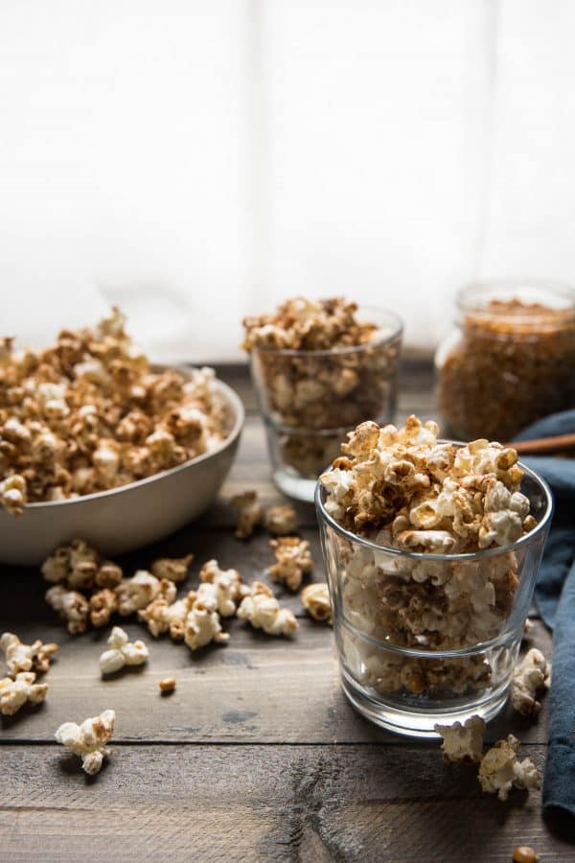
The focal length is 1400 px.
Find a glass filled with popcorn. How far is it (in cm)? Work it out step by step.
Pixel: (430, 572)
Edge pixels: (427, 423), (430, 736)
Size in the image = √((430 − 427)² + (736 − 423)²) = 313 px
Actual size ≈ 11.9 cm
Depth = focal length × actual size / size in the image = 1400 × 11.9 / 313 = 53.2 cm
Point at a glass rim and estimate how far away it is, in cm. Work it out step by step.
Pixel: (444, 556)
Edge pixels: (325, 524), (549, 520)
Size in the image = √((549 − 325)² + (524 − 520)²) = 224 px
Actual size ≈ 8.3 cm
Depth = focal length × actual size / size in the image = 1400 × 8.3 / 224 = 51.9 cm
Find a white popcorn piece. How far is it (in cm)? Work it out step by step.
Pixel: (88, 739)
Edge pixels: (77, 755), (110, 711)
Size in the image = √((110 − 77)² + (755 − 711)²) = 55 px
Actual size ≈ 2.2 cm
Depth = focal length × actual size / size in the image = 1400 × 2.2 / 55 = 56.0 cm
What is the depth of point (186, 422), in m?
0.673
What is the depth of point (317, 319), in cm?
70.0
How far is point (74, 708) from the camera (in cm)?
57.7
